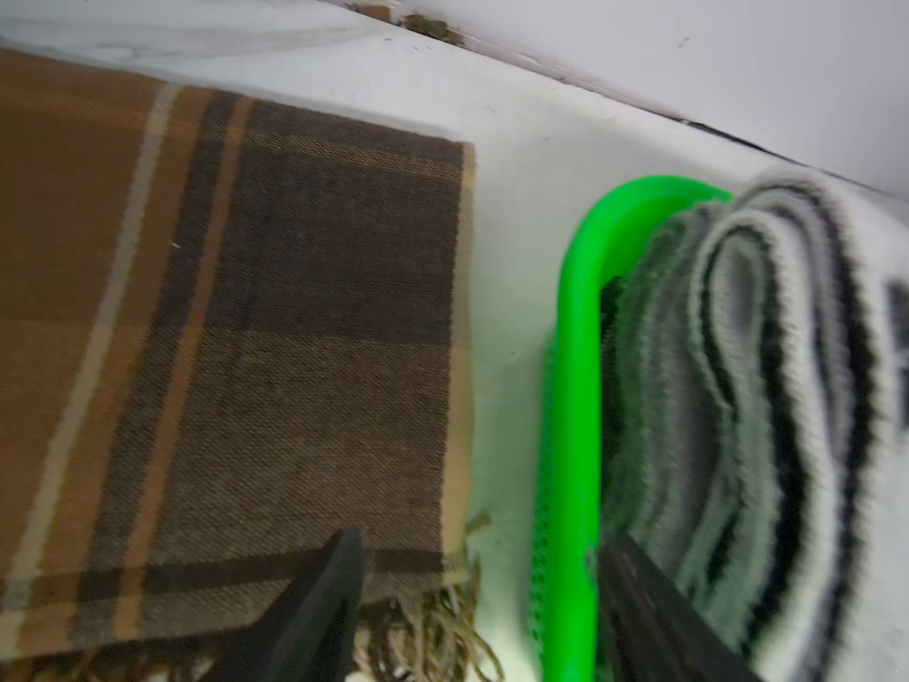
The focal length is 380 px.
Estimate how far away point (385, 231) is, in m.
0.186
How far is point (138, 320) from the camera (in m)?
0.153
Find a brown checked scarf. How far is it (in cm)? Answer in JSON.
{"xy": [212, 391], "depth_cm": 15.2}
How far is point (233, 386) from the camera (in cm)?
15.4
